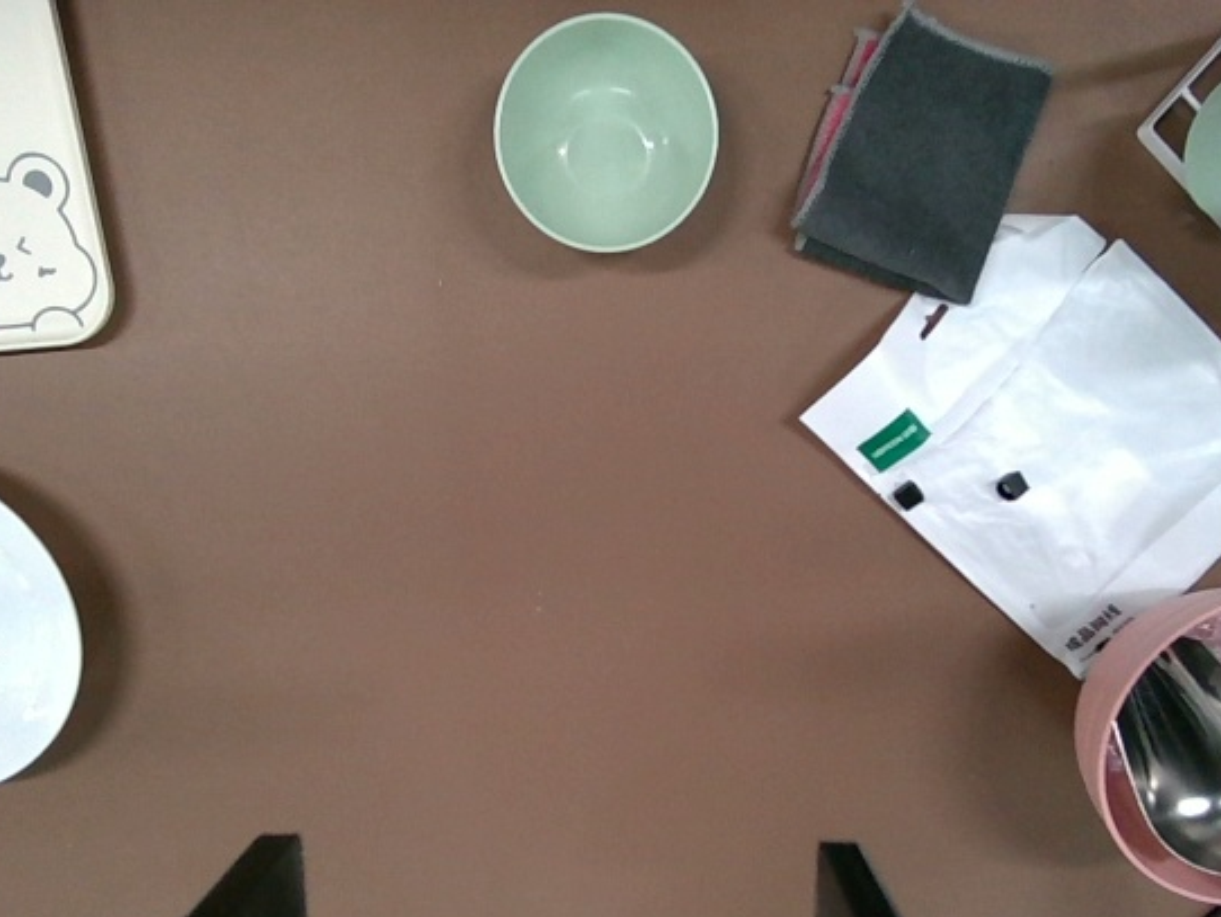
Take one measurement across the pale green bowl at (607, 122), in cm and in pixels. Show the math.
Actual size: about 12.1 cm
Edges: (494, 132), (717, 132)
Apparent size = 717 - 494 = 223 px
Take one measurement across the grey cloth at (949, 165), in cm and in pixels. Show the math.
Actual size: about 10.8 cm
Edges: (842, 124), (1011, 189)
Apparent size = sqrt((1011 - 842)^2 + (189 - 124)^2) = 181 px
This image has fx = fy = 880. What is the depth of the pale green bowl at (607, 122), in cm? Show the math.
Distance = focal length * actual size / apparent size = 880 * 12.1 / 223 = 47.7 cm
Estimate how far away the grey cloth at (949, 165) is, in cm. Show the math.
Distance = focal length * actual size / apparent size = 880 * 10.8 / 181 = 52.5 cm
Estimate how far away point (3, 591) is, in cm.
56.6
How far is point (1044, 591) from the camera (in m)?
0.575
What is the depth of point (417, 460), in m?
0.557
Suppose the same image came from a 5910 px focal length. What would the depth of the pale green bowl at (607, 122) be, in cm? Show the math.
Distance = focal length * actual size / apparent size = 5910 * 12.1 / 223 = 320.7 cm
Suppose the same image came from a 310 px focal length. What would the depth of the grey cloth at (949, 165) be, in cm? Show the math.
Distance = focal length * actual size / apparent size = 310 * 10.8 / 181 = 18.5 cm
